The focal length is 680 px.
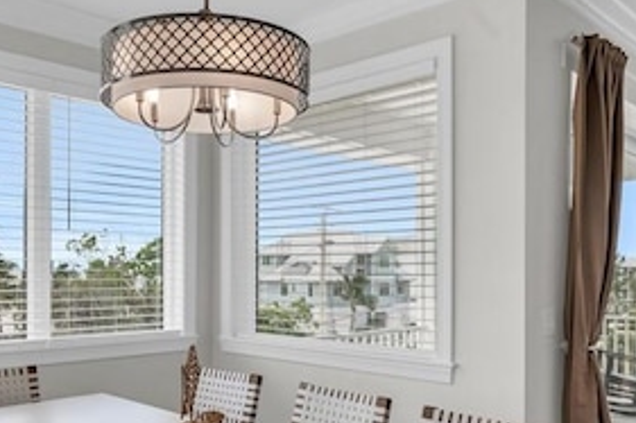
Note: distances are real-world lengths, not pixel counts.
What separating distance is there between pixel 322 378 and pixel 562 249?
1.42m

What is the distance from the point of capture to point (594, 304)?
336cm

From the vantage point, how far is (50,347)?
3509 mm

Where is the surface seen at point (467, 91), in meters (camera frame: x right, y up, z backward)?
(0.67, 0.54, -3.23)

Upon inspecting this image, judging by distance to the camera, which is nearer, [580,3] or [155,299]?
[580,3]

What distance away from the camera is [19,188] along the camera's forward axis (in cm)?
348

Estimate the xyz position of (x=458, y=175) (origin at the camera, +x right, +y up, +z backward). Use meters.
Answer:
(0.64, 0.16, -3.24)

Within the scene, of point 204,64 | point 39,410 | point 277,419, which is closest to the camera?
point 204,64

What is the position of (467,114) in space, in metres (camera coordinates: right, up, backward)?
(0.67, 0.43, -3.23)

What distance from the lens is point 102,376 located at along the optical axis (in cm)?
373

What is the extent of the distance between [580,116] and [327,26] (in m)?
1.41

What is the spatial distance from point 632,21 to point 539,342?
1949 millimetres

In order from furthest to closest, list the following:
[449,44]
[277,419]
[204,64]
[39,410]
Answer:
[277,419] > [449,44] > [39,410] > [204,64]

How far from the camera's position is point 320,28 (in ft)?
12.8

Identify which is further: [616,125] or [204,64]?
[616,125]

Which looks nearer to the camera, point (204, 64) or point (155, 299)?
point (204, 64)

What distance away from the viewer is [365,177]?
370 cm

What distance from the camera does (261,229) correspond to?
4.20 metres

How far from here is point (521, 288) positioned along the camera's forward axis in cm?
298

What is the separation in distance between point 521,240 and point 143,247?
7.32 ft

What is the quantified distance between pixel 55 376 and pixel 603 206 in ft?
9.69

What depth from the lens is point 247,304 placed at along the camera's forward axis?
166 inches

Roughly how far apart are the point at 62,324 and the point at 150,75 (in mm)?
2380
